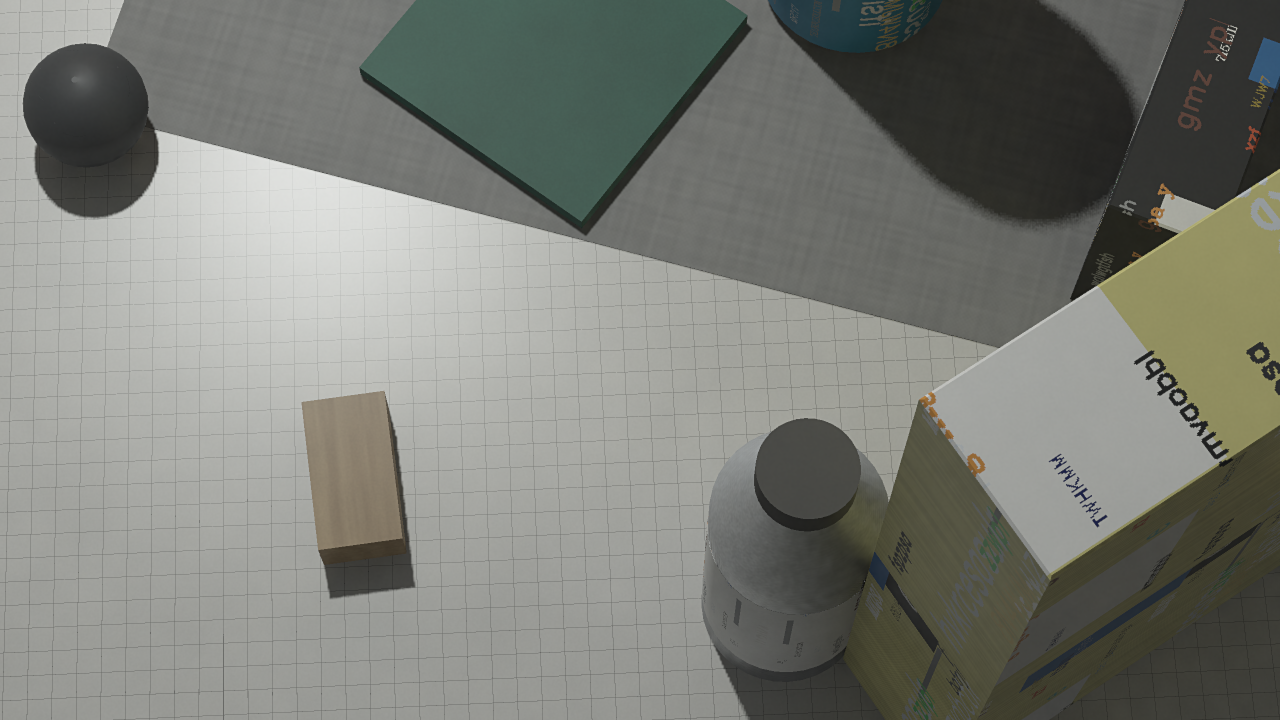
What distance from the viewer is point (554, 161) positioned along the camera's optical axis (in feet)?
3.36

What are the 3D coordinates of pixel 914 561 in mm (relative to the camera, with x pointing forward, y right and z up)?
(808, 76, -55)

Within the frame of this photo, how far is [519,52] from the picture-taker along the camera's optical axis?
1.04 m

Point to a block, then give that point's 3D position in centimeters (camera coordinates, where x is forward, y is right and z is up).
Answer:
(353,478), at (97.4, -9.5, -3.9)

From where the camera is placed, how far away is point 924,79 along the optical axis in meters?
1.04

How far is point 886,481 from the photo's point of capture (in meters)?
0.99

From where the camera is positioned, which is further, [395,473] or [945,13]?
[945,13]

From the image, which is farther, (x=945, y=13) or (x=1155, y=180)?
(x=945, y=13)

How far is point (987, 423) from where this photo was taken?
70.9 cm

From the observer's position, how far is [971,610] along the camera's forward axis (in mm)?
781

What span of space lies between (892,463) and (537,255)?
143 millimetres

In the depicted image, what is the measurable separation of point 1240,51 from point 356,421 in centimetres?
31.5

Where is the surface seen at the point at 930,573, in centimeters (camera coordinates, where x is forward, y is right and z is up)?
(79.9, 7.9, -5.8)

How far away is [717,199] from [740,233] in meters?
0.01

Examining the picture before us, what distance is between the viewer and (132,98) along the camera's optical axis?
1.00m

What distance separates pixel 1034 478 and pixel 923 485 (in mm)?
54

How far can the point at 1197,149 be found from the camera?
93.9cm
